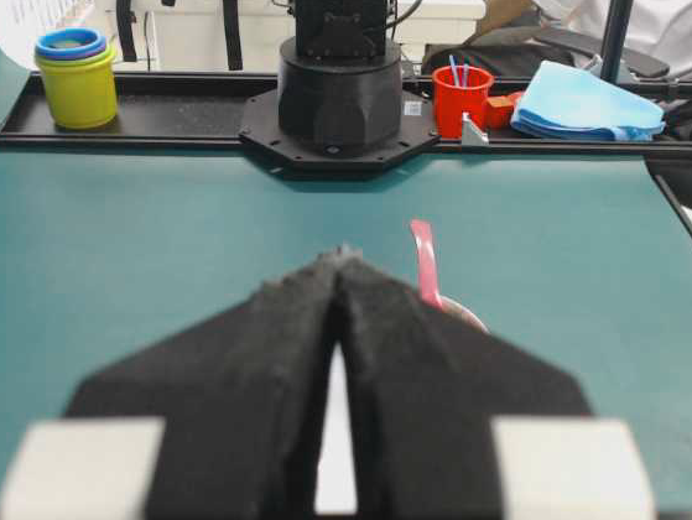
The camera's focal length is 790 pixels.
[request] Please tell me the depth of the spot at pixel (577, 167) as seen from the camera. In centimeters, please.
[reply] 79.9 cm, roughly.
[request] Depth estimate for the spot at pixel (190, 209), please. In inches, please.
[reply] Roughly 28.2 in.
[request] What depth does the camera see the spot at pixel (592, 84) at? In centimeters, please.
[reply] That's 91.8 cm.
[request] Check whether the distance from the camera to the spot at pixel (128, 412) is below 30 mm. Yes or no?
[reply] no
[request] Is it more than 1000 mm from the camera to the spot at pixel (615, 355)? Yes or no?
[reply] no
